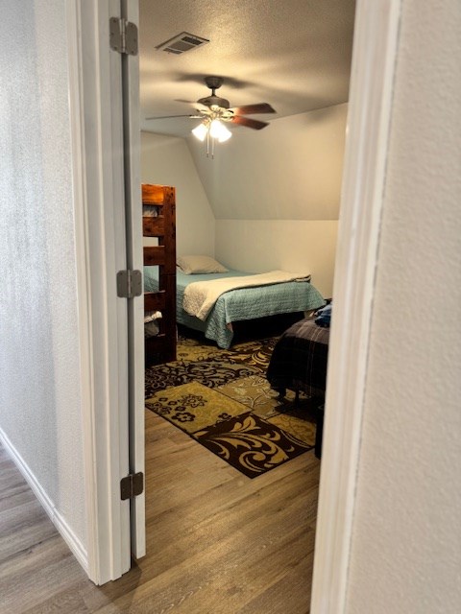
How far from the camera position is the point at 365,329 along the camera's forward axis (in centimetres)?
63

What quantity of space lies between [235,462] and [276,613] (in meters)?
0.95

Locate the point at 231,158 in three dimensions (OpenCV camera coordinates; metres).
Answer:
(0.02, -1.91, 5.48)

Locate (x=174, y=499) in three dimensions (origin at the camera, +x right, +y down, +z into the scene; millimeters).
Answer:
(-272, 934, 2070)

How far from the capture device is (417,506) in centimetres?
60

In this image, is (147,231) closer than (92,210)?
No

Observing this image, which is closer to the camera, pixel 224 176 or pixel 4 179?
pixel 4 179

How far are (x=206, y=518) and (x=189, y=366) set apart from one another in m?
2.05

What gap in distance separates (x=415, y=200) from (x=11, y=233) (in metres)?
1.89

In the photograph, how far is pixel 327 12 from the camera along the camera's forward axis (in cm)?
230

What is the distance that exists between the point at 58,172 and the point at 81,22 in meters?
0.45

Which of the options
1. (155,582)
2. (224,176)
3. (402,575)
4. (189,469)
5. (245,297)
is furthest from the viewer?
(224,176)

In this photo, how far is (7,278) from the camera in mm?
2123

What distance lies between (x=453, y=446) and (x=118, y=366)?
1.11 meters

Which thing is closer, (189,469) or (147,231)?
(189,469)

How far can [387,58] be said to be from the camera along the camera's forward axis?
560 mm

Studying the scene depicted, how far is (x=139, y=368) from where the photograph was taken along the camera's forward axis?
1534 mm

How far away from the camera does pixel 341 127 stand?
414 cm

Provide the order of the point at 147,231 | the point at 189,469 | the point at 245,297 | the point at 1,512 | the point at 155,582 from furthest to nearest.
the point at 245,297 > the point at 147,231 > the point at 189,469 > the point at 1,512 > the point at 155,582

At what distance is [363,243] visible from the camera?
61 centimetres

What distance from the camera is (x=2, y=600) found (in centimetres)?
149

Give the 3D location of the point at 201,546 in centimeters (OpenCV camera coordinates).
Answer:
(-12, 99, 177)

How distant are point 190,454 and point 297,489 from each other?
650mm
